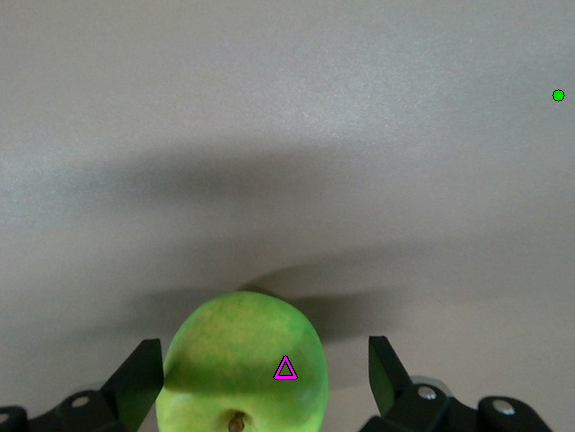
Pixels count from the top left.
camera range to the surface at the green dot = 16.7 centimetres
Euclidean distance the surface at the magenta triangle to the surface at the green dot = 18.2 centimetres
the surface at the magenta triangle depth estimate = 14.7 centimetres
